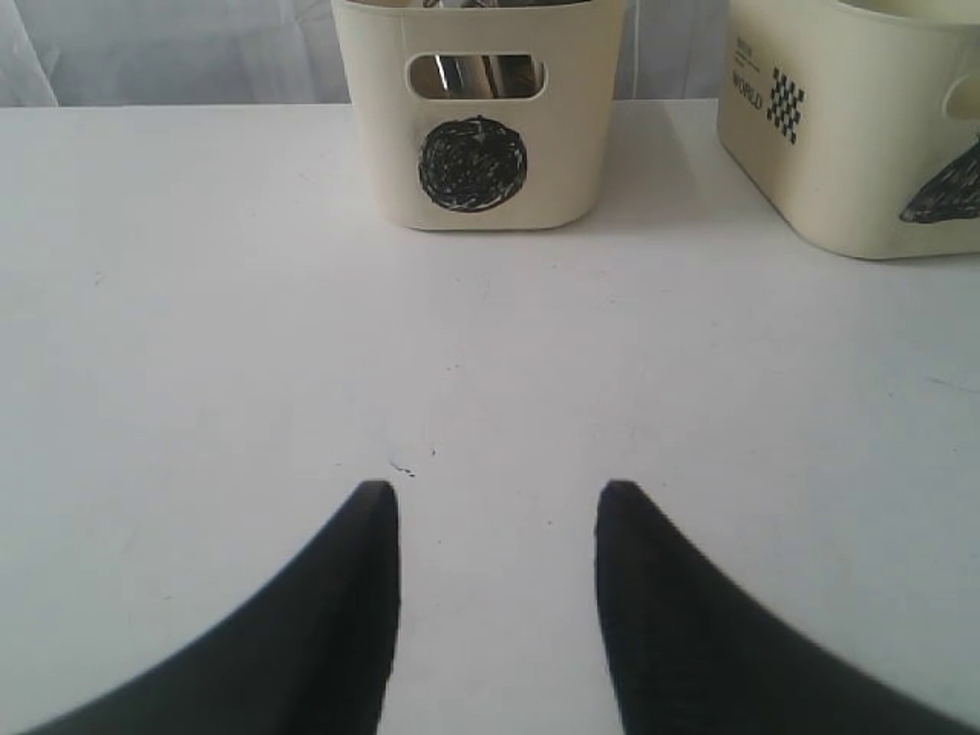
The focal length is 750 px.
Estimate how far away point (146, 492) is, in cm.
32.5
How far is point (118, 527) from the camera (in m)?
0.310
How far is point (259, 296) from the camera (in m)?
0.448
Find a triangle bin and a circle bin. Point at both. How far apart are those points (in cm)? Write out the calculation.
Triangle bin: at (858, 138), depth ≈ 41.6 cm
Circle bin: at (478, 115), depth ≈ 43.9 cm
Difference across the image ≈ 20.9 cm
Depth difference = 43.9 - 41.6 = 2.3 cm
Distance = √(difference across the image² + depth difference²) = √(20.9² + 2.3²) = 21.0 cm
